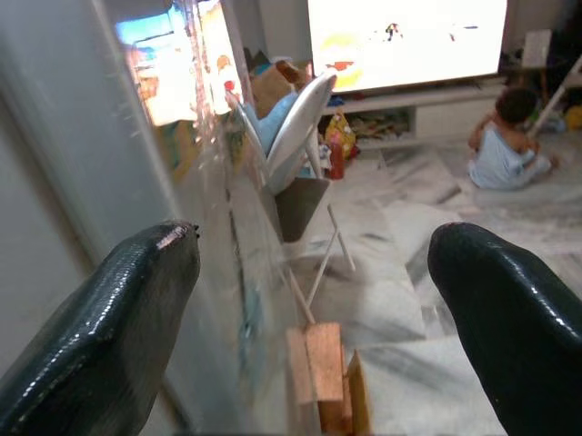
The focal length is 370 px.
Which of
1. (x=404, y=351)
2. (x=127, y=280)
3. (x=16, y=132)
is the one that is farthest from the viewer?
(x=404, y=351)

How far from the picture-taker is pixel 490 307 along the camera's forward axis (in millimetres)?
76

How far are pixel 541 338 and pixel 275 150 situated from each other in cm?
76.4

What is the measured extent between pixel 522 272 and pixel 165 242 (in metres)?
0.072

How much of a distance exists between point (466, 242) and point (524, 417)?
36 millimetres

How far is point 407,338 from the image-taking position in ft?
3.507

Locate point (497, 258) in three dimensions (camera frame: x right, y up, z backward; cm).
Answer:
(4.2, -0.8, -7.5)

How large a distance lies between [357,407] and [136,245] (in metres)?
0.949

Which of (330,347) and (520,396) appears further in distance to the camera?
(330,347)

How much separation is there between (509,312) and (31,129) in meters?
0.138

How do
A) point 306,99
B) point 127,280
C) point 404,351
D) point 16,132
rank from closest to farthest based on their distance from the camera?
point 127,280 < point 16,132 < point 306,99 < point 404,351

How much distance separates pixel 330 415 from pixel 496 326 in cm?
82.9

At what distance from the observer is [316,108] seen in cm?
96.4

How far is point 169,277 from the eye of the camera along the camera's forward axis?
81 millimetres

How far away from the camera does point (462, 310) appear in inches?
3.44

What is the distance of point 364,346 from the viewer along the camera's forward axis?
1.067 m

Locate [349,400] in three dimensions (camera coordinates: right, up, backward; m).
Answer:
(0.130, -0.425, -0.857)

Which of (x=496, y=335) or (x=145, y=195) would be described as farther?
(x=145, y=195)

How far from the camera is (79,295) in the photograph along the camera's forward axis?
0.212 ft

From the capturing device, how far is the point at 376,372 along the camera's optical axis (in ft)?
3.258

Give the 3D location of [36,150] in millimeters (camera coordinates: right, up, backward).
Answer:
(-81, 21, -117)

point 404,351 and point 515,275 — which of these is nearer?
point 515,275

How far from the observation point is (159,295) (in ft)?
0.247
